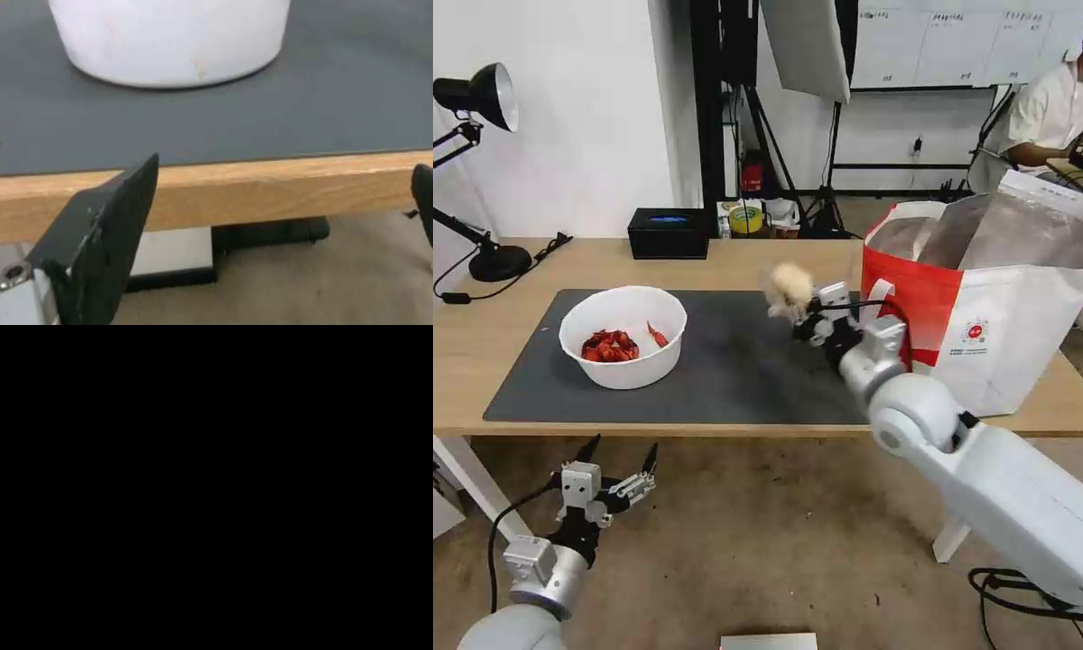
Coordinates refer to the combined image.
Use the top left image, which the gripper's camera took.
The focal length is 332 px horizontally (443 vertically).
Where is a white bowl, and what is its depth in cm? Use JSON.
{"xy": [170, 4], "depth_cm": 22.1}
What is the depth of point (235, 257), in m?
1.231
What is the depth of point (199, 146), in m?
0.202
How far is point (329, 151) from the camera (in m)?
0.203
